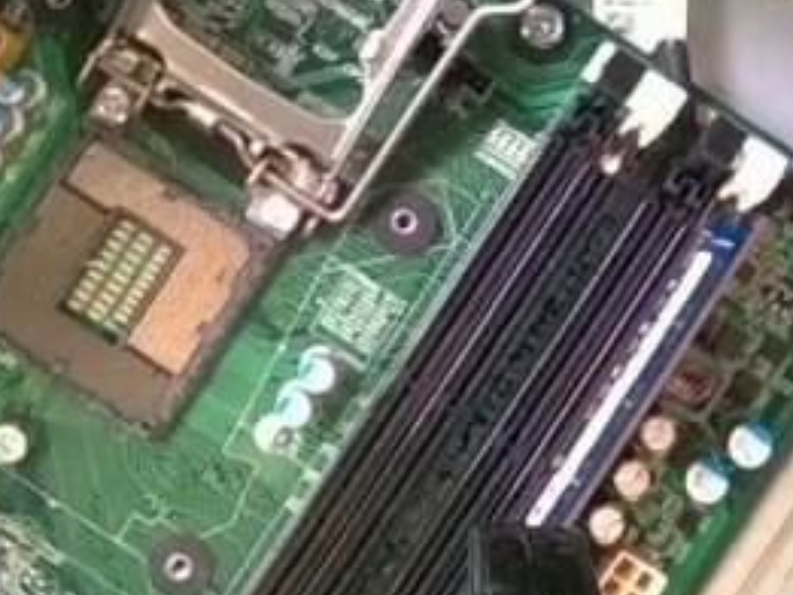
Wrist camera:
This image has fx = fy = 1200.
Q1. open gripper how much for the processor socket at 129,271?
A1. 4.0 centimeters

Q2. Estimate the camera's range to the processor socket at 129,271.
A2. 21.8 centimeters

